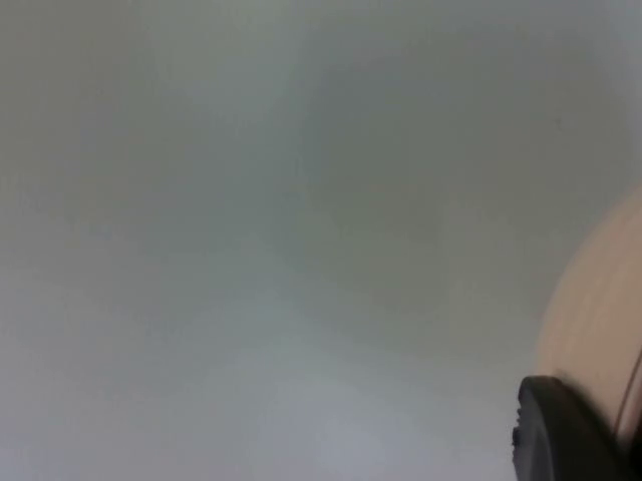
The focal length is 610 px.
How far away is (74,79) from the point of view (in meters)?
0.188

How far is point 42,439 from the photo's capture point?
19.9 cm

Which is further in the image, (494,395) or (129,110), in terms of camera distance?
(494,395)

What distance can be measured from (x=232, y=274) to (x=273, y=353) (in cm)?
3.1

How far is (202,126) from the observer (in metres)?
0.197

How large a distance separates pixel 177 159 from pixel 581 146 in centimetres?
14.4

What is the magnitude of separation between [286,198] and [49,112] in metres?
0.076

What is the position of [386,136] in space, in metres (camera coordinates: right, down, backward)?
(0.021, -0.039, -0.211)

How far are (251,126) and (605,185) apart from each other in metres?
0.133

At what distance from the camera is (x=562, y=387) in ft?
0.365

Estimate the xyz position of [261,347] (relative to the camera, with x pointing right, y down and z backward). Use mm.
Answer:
(-22, 33, -210)

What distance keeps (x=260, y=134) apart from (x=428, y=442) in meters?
0.127

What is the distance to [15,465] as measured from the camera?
0.198 meters

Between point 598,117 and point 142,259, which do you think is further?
point 598,117

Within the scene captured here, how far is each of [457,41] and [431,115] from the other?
0.086ft

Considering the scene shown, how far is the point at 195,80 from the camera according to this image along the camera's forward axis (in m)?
0.195

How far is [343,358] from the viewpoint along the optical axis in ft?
0.714

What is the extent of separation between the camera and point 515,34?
0.216 metres

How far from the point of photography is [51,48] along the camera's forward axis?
185 mm

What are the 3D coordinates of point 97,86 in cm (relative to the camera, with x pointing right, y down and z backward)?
(-6.9, -5.0, -18.9)
